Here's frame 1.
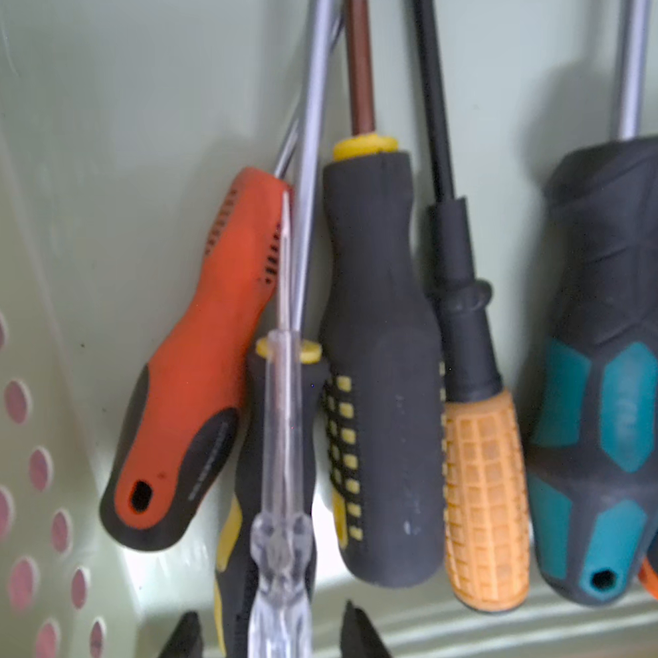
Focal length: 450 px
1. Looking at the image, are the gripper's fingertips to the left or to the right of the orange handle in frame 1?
right
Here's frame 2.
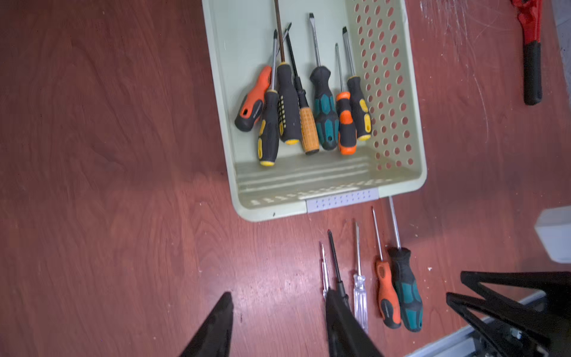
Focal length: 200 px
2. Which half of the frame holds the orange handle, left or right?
right
